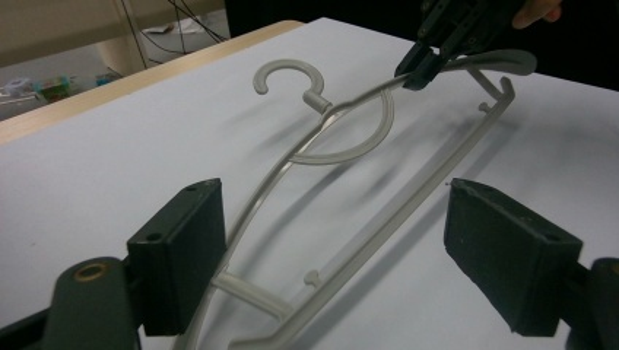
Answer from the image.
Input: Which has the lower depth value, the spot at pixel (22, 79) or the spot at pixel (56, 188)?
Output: the spot at pixel (56, 188)
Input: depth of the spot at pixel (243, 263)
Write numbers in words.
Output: twenty-two centimetres
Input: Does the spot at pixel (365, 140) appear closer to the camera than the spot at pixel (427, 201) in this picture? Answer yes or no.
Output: no
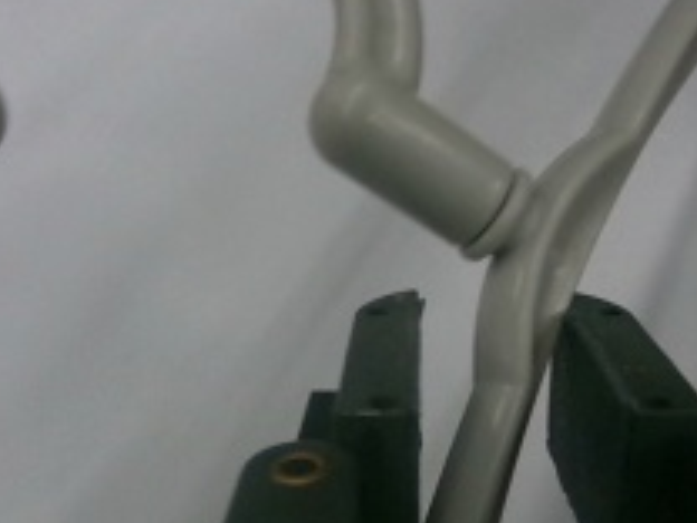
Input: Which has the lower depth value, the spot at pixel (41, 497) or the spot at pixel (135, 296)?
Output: the spot at pixel (41, 497)
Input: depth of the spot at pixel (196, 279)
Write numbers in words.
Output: nineteen centimetres
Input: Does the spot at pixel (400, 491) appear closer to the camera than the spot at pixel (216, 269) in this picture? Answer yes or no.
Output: yes
